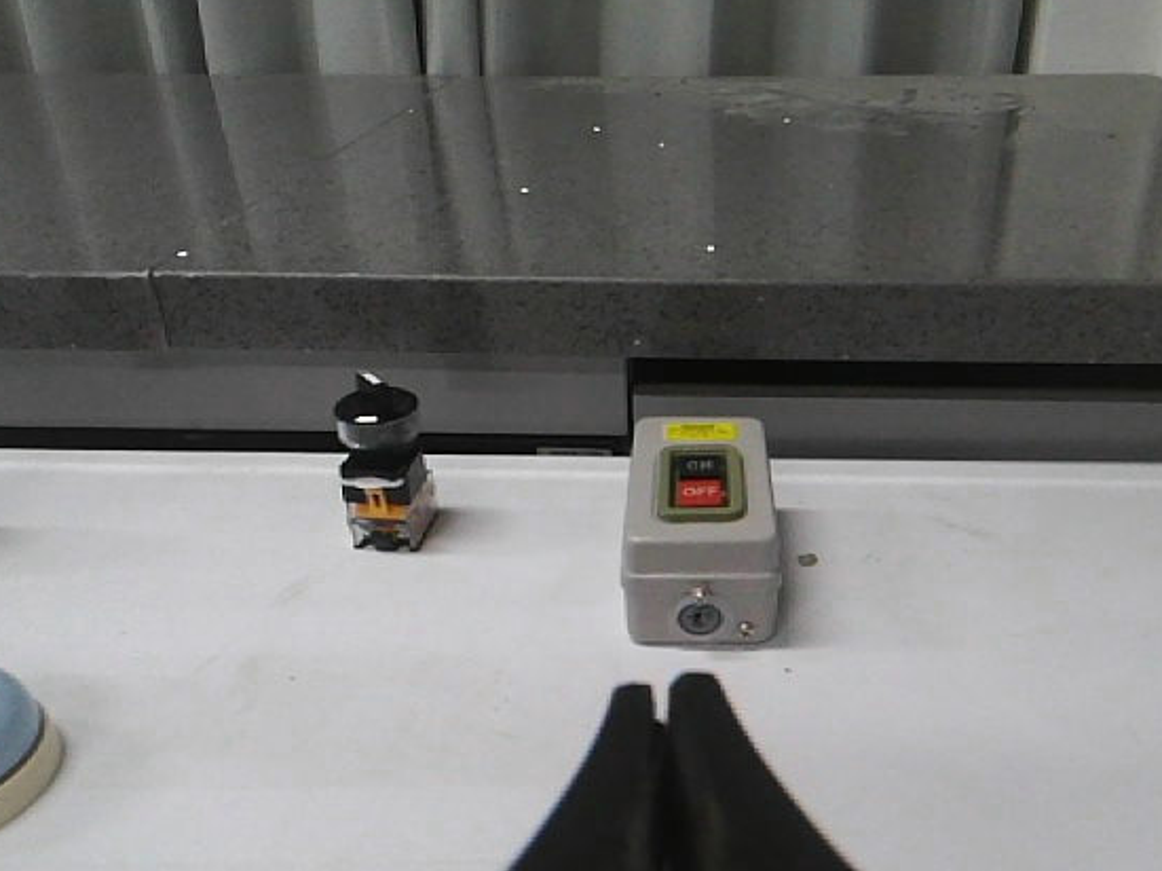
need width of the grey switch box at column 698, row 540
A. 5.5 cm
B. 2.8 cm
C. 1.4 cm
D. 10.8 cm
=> A
